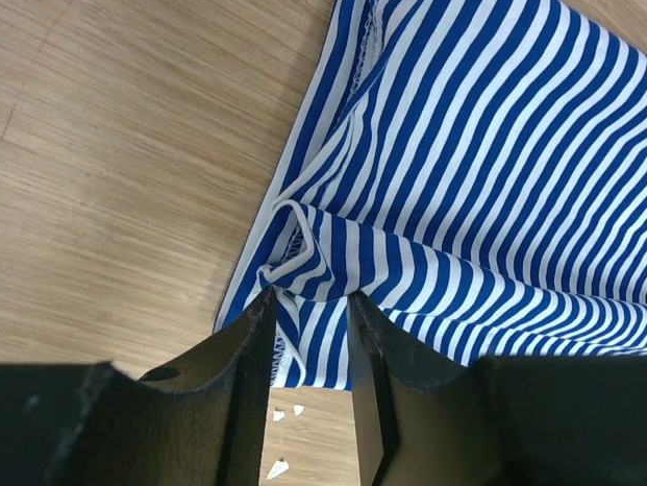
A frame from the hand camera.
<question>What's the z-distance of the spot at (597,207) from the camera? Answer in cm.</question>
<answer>Approximately 18.6 centimetres.</answer>
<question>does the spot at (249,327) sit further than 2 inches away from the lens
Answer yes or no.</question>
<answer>Yes.</answer>
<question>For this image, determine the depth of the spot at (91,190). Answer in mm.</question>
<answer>Approximately 143 millimetres.</answer>
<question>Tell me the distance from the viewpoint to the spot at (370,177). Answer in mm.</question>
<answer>Approximately 156 millimetres.</answer>
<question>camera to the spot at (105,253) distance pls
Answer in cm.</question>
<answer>Approximately 15.4 centimetres.</answer>
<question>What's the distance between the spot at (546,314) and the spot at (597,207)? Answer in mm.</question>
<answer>Approximately 55 millimetres.</answer>
